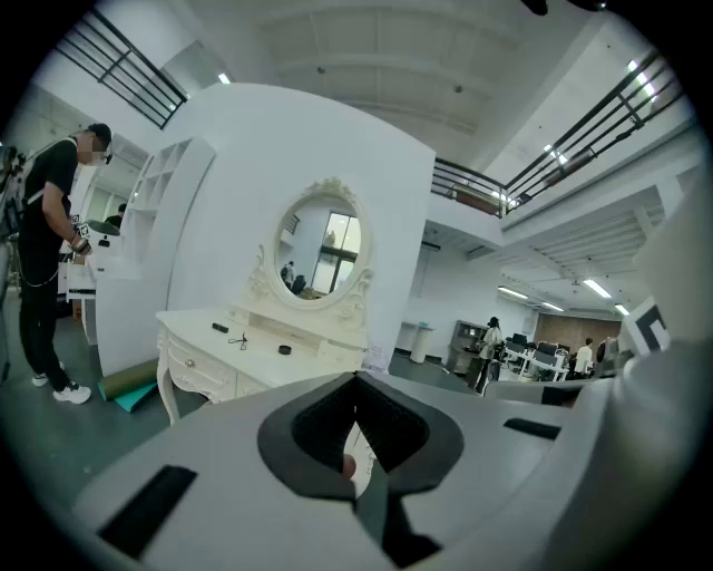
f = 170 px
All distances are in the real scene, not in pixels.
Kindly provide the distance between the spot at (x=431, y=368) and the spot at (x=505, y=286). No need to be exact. 285 cm
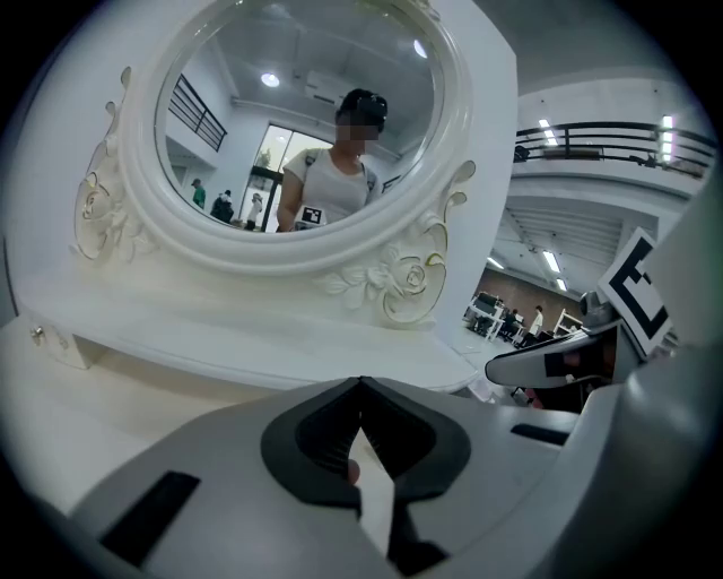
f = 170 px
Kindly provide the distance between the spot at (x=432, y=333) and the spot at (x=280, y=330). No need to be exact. 28 cm
